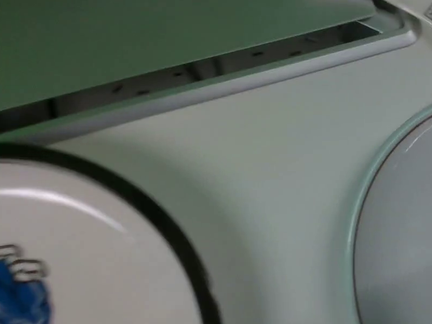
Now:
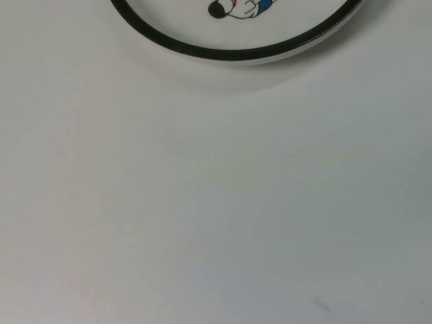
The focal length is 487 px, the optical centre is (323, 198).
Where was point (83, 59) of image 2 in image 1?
out of view
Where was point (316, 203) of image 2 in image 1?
out of view
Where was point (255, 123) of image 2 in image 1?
out of view
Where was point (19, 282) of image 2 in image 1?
out of view
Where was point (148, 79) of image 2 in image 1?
out of view
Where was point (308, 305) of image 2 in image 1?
out of view
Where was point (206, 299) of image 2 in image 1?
out of view
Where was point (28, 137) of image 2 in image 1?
out of view
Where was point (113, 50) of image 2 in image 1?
out of view
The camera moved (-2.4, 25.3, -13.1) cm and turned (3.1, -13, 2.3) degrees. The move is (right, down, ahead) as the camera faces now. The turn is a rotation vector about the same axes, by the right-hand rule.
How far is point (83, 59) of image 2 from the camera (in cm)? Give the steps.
In image 1: out of view, so can't triangulate
Depth by eye ≈ 32.5 cm
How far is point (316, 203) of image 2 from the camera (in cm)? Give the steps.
In image 1: out of view, so can't triangulate
Depth by eye ≈ 28.8 cm
